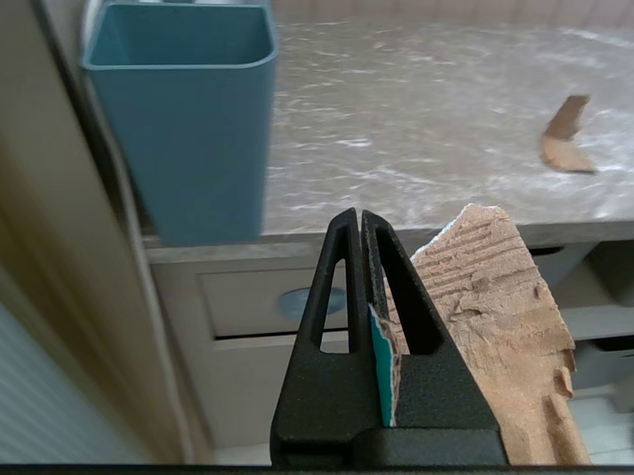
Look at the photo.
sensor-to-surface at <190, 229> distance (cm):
38.2
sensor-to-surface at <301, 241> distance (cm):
43.3
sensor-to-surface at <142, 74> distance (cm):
25.6
